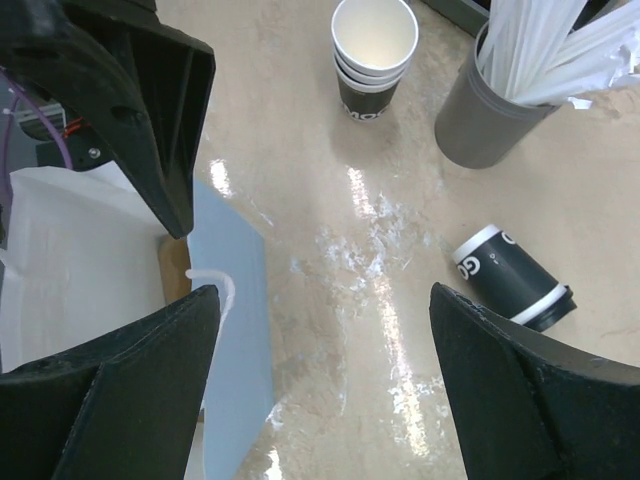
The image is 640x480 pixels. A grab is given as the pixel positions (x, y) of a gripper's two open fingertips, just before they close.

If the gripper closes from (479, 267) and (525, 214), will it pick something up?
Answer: No

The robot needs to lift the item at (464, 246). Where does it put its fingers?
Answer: [[485, 309], [539, 255]]

